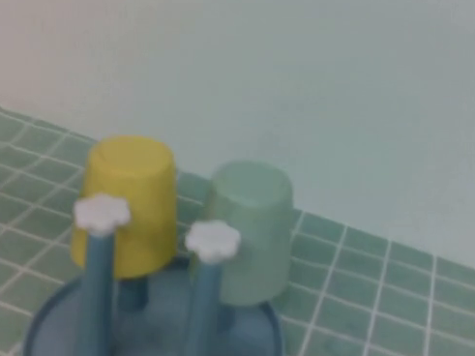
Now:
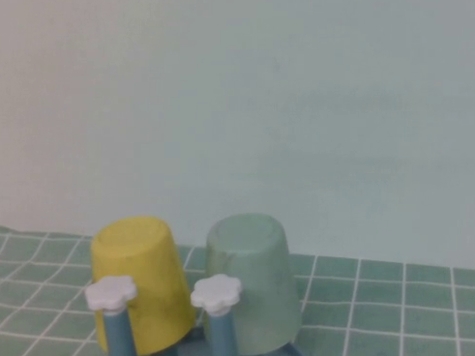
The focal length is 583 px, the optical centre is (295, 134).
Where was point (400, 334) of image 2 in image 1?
[373, 310]
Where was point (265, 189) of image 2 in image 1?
[269, 133]
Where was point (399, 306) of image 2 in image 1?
[377, 282]
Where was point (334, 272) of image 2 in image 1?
[318, 232]
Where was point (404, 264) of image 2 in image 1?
[390, 241]
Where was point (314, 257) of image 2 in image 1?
[301, 212]
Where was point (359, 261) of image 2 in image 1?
[345, 228]
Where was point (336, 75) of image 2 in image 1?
[375, 37]
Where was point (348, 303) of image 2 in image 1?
[327, 267]
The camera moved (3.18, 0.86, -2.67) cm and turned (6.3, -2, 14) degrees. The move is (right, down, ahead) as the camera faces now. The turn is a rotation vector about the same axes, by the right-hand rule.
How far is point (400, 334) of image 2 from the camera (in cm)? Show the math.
Same point in image 1: (373, 310)
Lens distortion: small
Without the rotation = (373, 310) rotated by (-6.3, 2, -14) degrees = (447, 355)
Shift in x = 447 - 400 = 47 px
Pixels from centre = 447 - 295 = 152 px
Depth = (focal length * move right - pixels from centre * move ahead) / shift = (583 * 3.18 - 152 * (-2.67)) / 47 = (1853.94 - (-405.84)) / 47 = 2259.78 / 47 = 48.1 cm
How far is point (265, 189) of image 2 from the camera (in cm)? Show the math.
Same point in image 1: (269, 133)
Lens distortion: small
Without the rotation = (269, 133) rotated by (-6.3, 2, -14) degrees = (297, 201)
Shift in x = 297 - 265 = 32 px
Pixels from centre = 297 - 295 = 2 px
Depth = (focal length * move right - pixels from centre * move ahead) / shift = (583 * 3.18 - 2 * (-2.67)) / 32 = (1853.94 - (-5.34)) / 32 = 1859.28 / 32 = 58.1 cm
